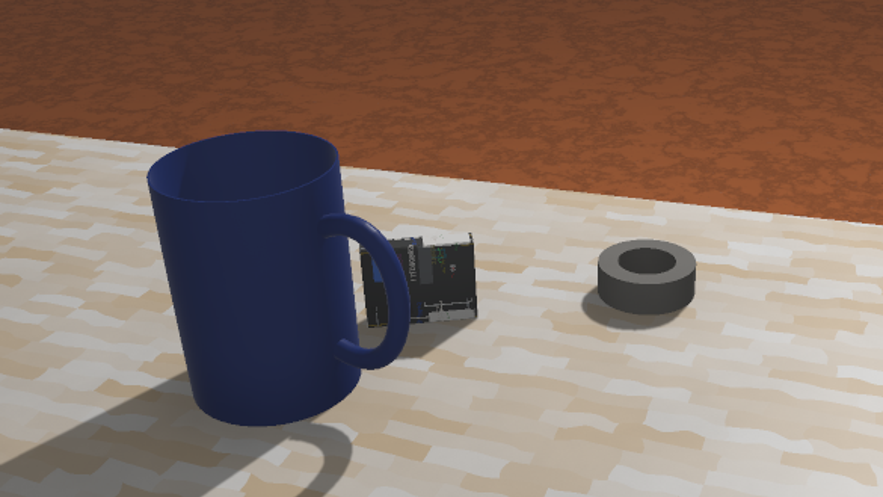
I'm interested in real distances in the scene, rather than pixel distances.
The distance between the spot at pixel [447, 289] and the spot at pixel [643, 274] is 11.9 cm.
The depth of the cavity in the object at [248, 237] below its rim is 11.3 cm.
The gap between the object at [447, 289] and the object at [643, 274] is 6.9 cm.
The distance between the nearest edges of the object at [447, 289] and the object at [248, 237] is 1.8 cm.
